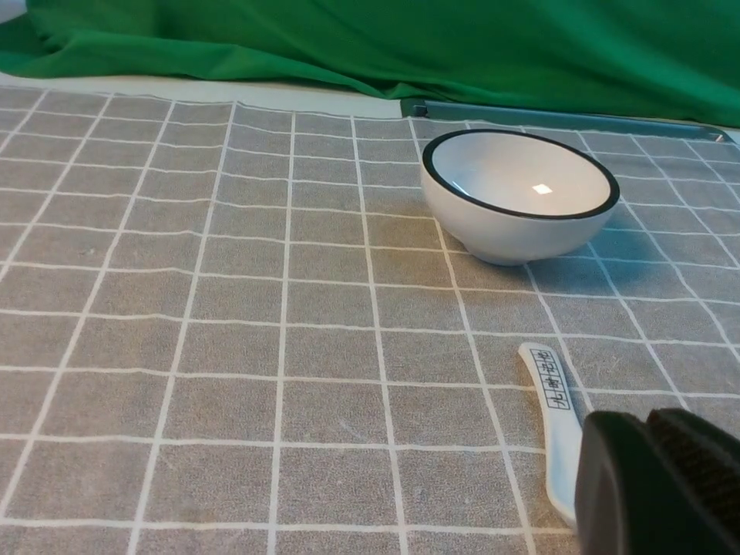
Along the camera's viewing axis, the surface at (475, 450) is 0.299 meters out.
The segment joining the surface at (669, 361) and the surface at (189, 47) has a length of 0.454 meters.
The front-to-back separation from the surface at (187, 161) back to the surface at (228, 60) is 0.115 meters.
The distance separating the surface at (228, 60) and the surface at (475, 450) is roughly 0.436 meters.
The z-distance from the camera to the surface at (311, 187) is 0.477 meters.
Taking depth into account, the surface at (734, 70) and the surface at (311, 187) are 0.430 meters apart.
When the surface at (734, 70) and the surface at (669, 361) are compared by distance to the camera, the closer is the surface at (669, 361).
